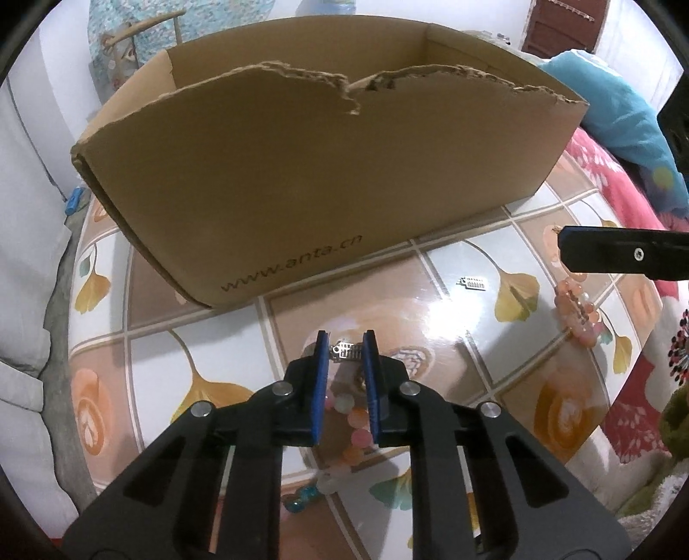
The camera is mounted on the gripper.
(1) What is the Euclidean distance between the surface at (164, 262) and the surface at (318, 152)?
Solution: 72 mm
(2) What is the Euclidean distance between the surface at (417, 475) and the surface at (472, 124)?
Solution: 126 mm
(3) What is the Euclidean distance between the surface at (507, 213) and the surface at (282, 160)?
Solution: 190 mm
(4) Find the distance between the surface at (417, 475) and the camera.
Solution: 48 mm
